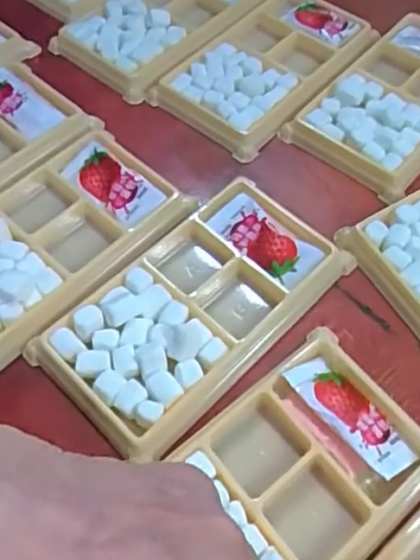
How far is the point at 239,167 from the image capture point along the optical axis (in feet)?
1.118

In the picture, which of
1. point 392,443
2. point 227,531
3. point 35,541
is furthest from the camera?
point 392,443

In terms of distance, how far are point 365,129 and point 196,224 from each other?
0.362 ft

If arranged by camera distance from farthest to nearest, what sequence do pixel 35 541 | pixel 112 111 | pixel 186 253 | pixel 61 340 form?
pixel 112 111 > pixel 186 253 > pixel 61 340 > pixel 35 541

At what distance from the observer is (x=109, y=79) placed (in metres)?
0.377

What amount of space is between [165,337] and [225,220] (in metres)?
0.070

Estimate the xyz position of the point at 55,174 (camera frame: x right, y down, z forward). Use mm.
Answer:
(-80, -56, 332)

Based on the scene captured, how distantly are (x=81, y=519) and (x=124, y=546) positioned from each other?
12 millimetres

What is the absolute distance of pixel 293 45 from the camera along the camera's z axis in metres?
0.380

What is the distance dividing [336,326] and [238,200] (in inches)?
3.18

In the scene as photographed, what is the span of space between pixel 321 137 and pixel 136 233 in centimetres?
11.5

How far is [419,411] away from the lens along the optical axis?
26.5 centimetres

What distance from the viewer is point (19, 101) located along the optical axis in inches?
14.11

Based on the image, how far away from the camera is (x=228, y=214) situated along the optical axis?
31.2 centimetres

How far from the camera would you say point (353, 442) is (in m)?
0.246

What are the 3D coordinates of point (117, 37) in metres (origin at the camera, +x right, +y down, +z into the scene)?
(-0.059, -0.154, 0.389)

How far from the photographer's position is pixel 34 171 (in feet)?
1.088

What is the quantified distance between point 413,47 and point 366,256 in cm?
15.6

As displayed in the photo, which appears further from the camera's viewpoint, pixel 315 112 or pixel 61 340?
pixel 315 112

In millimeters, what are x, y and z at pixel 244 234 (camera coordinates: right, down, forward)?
(17, -23, 306)

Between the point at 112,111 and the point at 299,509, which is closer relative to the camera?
the point at 299,509

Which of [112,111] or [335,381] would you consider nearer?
[335,381]

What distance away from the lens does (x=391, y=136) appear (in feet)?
1.074
